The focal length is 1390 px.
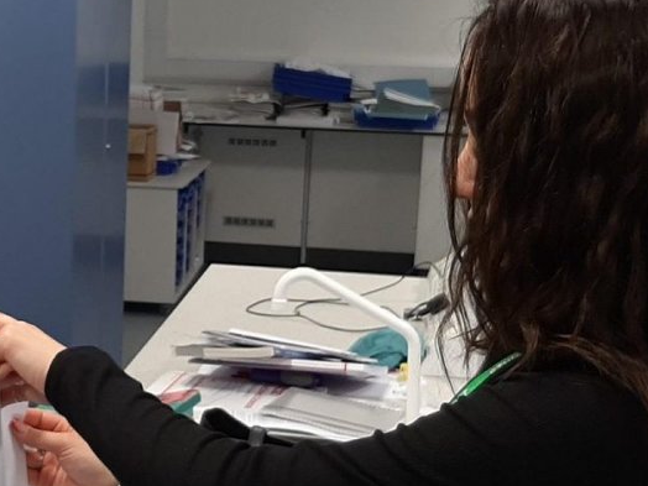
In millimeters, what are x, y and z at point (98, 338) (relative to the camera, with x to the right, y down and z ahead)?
(-785, 331, 4782)

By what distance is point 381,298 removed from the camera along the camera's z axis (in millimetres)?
3410

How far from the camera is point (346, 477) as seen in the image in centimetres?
92

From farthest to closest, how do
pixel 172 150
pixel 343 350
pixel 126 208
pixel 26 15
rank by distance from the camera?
1. pixel 172 150
2. pixel 126 208
3. pixel 26 15
4. pixel 343 350

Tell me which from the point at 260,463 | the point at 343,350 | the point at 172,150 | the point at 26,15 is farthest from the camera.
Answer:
the point at 172,150

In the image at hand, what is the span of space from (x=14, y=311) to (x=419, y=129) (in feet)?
10.5

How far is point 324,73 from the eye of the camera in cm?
739

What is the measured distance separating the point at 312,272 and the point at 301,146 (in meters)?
5.07

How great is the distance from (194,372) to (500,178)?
5.15 ft

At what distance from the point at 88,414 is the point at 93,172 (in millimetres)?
3591

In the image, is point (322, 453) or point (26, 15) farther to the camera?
point (26, 15)

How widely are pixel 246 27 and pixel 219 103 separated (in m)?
0.49

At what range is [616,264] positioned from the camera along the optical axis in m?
0.96

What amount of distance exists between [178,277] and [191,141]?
115 cm

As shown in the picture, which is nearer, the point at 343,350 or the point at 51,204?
the point at 343,350

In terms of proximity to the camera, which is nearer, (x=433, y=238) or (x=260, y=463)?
(x=260, y=463)

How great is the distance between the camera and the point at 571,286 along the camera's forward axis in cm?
96

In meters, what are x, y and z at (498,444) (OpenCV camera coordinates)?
(0.11, 0.13, 0.90)

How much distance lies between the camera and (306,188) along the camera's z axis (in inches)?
293

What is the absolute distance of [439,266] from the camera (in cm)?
277

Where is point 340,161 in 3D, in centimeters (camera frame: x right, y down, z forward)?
(8, -43, 742)

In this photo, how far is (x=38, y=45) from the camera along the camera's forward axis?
13.8 ft

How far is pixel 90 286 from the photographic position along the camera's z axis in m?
4.58
